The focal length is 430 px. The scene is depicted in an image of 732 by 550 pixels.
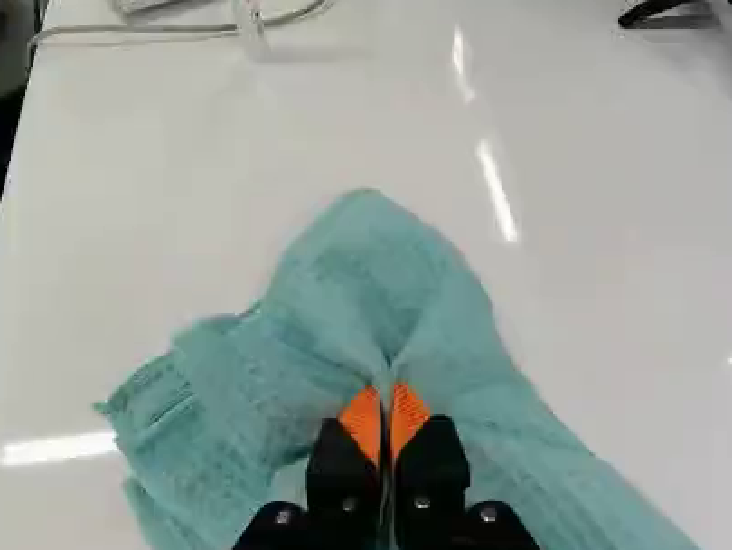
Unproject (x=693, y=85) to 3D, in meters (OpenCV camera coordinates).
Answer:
(0.233, -0.134, 0.316)

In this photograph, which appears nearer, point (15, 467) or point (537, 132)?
point (15, 467)

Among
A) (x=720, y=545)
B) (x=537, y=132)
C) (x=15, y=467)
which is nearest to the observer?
(x=720, y=545)

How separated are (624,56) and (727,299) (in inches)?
7.83

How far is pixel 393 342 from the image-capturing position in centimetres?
20.8

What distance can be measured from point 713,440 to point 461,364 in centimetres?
13.0

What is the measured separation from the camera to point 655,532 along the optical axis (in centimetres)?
16.6

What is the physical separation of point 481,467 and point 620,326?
115 mm

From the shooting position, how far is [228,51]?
344mm

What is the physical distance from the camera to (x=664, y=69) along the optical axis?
325 mm

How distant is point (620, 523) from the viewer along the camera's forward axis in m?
0.167

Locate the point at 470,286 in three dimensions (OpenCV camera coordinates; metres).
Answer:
(0.055, 0.007, 0.228)

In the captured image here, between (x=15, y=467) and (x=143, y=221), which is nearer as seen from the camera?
(x=15, y=467)

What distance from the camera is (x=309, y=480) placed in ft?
0.391

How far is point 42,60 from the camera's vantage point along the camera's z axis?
344 mm

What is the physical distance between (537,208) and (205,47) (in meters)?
0.268

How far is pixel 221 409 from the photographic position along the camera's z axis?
19.7 centimetres
